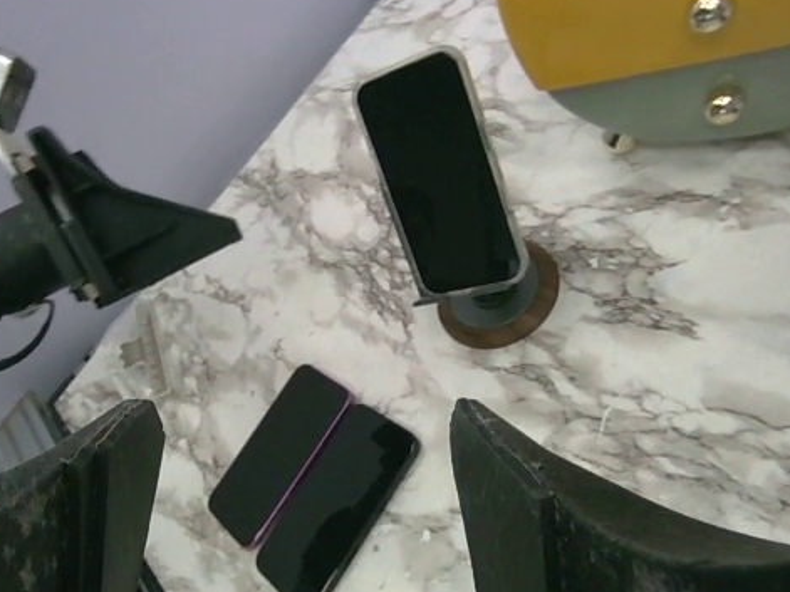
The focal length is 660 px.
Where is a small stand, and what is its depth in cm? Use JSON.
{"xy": [497, 319], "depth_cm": 47.4}
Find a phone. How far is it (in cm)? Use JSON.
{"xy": [332, 508], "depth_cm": 47.2}
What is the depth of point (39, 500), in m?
0.09
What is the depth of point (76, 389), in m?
0.75
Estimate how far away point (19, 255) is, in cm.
37.2
